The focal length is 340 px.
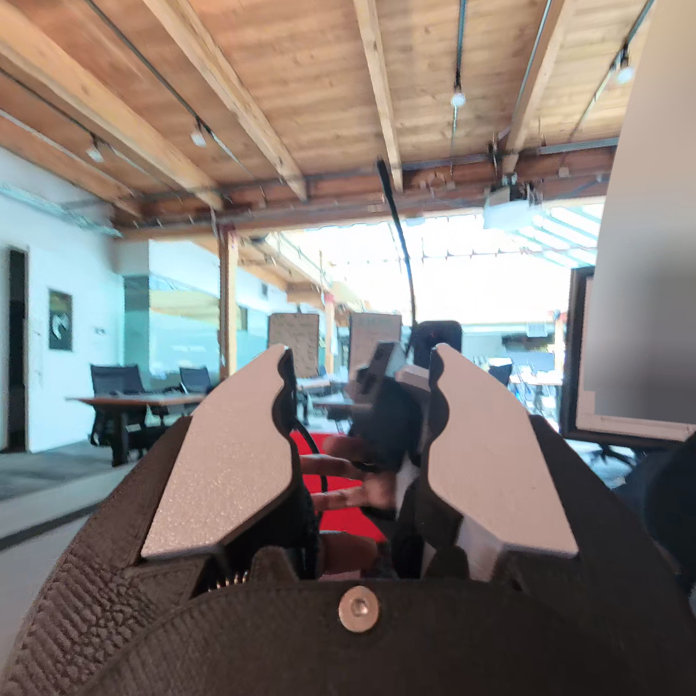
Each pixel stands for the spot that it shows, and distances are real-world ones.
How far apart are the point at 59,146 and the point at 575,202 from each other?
580.4cm

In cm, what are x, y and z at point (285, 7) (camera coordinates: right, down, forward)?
(-42.1, -235.4, 260.7)

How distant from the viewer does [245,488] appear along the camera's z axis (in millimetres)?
71

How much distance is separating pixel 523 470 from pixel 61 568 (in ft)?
0.290

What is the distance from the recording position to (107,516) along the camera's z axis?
66 mm

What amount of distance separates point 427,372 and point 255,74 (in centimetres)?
387.5

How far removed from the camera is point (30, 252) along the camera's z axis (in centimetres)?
428.3

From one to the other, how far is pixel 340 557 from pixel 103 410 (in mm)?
3049

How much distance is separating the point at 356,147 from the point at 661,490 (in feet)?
14.748

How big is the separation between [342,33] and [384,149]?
139.2cm

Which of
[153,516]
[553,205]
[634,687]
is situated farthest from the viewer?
[553,205]

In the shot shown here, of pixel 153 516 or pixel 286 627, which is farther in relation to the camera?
pixel 153 516

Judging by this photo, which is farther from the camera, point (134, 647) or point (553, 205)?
point (553, 205)

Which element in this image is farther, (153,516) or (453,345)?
(453,345)

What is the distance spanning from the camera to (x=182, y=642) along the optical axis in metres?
0.044

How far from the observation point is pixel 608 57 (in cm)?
286.9

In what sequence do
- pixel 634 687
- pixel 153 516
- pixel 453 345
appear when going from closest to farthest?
1. pixel 634 687
2. pixel 153 516
3. pixel 453 345

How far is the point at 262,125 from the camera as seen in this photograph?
358.0cm

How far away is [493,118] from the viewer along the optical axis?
3.571 m

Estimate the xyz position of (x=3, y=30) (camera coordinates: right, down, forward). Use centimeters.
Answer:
(-232.9, -214.1, 263.1)

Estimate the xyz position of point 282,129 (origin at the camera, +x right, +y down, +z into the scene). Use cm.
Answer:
(-65.8, -225.9, 382.7)

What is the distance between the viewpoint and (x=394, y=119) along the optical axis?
11.955 ft

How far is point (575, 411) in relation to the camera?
538mm
